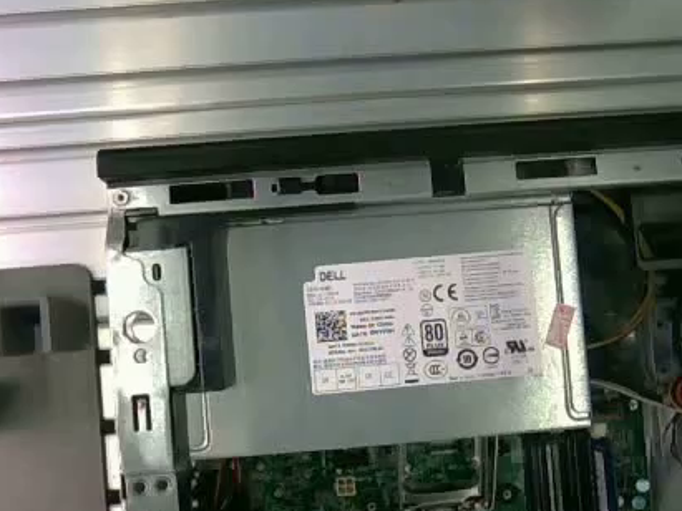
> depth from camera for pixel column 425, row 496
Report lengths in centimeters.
roughly 34.5 centimeters
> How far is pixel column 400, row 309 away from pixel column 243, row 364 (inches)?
roughly 2.2 inches
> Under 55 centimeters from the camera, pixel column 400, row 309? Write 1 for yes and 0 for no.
1
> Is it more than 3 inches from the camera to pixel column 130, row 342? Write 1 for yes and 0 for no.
1
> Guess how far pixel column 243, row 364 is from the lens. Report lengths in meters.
roughly 0.214 meters
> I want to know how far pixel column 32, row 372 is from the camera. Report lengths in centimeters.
roughly 35.5 centimeters
